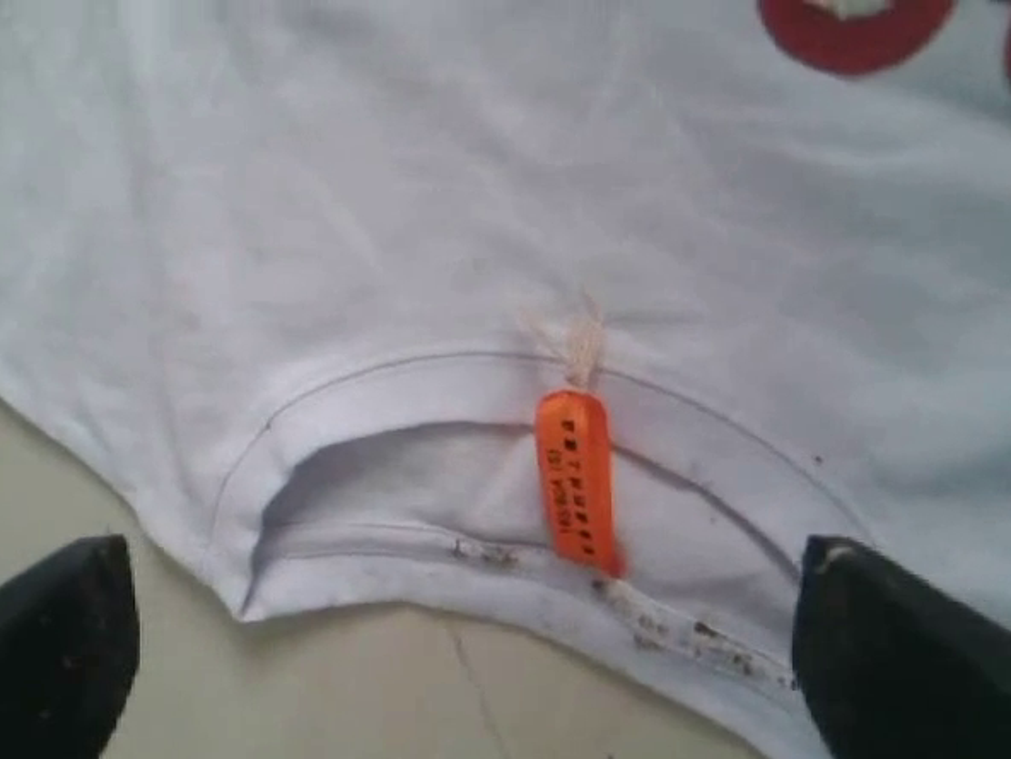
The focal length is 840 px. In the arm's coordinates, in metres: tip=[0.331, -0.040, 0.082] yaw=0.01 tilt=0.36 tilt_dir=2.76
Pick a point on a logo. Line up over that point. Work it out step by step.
Logo: pixel (856, 26)
Going straight down, the gripper lands at: (588, 429)
Error right in the image ≈ 0.051 m
Error up in the image ≈ 0.088 m
Image right, in the arm's axes = (cos(yaw), sin(yaw)) = (cos(0.01), sin(0.01)) = (1.000, 0.010)
Image up, in the arm's axes = (-sin(yaw), cos(yaw)) = (-0.010, 1.000)
Move = error right × image right + error up × image up = 0.051 × (1.000, 0.010) + 0.088 × (-0.010, 1.000) = (0.050, 0.089) m
Goal = tip + move = (0.331, -0.040) + (0.050, 0.089) = (0.381, 0.049) m
Length of the move = √(0.050² + 0.089²) = 0.102 m
Lined up to begin with (within 0.02 m)? 0.102 ≥ 0.02, so no
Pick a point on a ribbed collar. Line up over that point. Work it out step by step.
Ribbed collar: pixel (432, 547)
Going straight down, the gripper lands at: (588, 429)
Error right in the image ≈ -0.045 m
Error up in the image ≈ -0.044 m
Image right, in the arm's axes = (cos(yaw), sin(yaw)) = (cos(0.01), sin(0.01)) = (1.000, 0.010)
Image up, in the arm's axes = (-sin(yaw), cos(yaw)) = (-0.010, 1.000)
Move = error right × image right + error up × image up = -0.045 × (1.000, 0.010) + (-0.044) × (-0.010, 1.000) = (-0.045, -0.044) m
Goal = tip + move = (0.331, -0.040) + (-0.045, -0.044) = (0.286, -0.084) m
Length of the move = √((-0.045)² + (-0.044)²) = 0.063 m
Lined up to begin with (within 0.02 m)? 0.063 ≥ 0.02, so no
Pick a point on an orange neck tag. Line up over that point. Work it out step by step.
Orange neck tag: pixel (579, 481)
Going straight down, the gripper lands at: (588, 429)
Error right in the image ≈ -0.001 m
Error up in the image ≈ -0.014 m
Image right, in the arm's axes = (cos(yaw), sin(yaw)) = (cos(0.01), sin(0.01)) = (1.000, 0.010)
Image up, in the arm's axes = (-sin(yaw), cos(yaw)) = (-0.010, 1.000)
Move = error right × image right + error up × image up = -0.001 × (1.000, 0.010) + (-0.014) × (-0.010, 1.000) = (-0.001, -0.014) m
Goal = tip + move = (0.331, -0.040) + (-0.001, -0.014) = (0.330, -0.054) m
Length of the move = √((-0.001)² + (-0.014)²) = 0.014 m
Lined up to begin with (within 0.02 m)? 0.014 < 0.02, so yes
